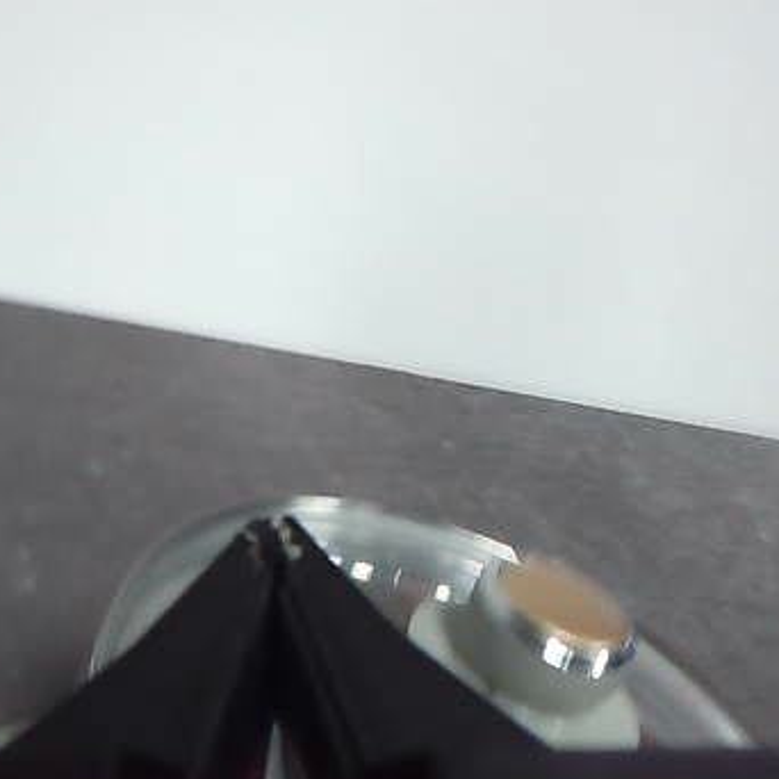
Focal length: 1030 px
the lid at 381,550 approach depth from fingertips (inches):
9.1
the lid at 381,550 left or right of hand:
right
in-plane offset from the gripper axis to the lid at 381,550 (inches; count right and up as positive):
1.7, -5.6
